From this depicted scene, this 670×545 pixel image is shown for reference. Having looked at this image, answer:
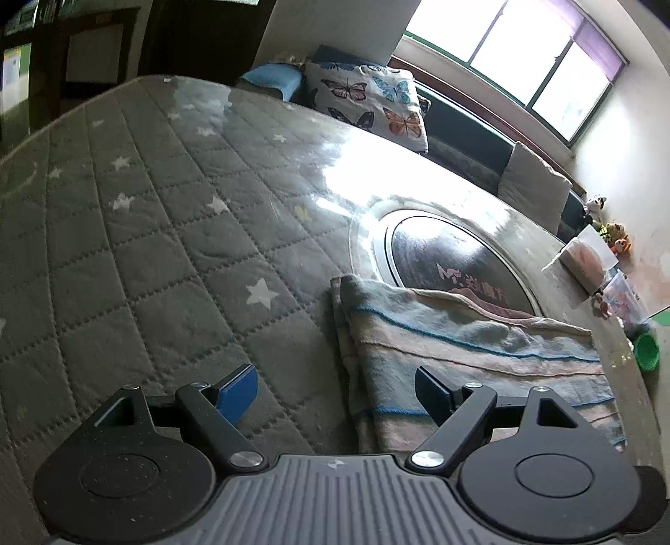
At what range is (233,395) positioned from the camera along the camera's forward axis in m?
0.113

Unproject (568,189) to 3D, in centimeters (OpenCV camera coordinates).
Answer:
(166.8, -75.8, 170.0)

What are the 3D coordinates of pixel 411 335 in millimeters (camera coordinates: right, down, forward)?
(55, 30, 226)

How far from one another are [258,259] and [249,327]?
2.41 inches

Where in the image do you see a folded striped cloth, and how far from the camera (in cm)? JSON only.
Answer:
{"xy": [473, 361], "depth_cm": 24.8}

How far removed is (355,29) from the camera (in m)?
1.337

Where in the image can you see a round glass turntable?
(452, 256)

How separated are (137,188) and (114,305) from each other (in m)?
0.129

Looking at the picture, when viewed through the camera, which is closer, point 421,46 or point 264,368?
point 264,368

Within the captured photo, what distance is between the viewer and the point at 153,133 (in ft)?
0.940

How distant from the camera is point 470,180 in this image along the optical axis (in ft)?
5.959

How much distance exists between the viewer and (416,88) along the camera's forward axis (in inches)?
58.77

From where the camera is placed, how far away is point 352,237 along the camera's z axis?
295 millimetres

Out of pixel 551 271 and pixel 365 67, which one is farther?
pixel 365 67

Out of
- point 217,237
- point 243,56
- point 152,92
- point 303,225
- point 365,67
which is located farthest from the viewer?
point 243,56

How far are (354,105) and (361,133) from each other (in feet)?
3.156

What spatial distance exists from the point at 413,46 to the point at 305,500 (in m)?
2.676

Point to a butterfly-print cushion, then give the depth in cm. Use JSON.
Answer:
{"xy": [369, 105], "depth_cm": 128.8}

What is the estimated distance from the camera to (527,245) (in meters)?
0.510

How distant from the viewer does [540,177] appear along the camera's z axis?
1.667m
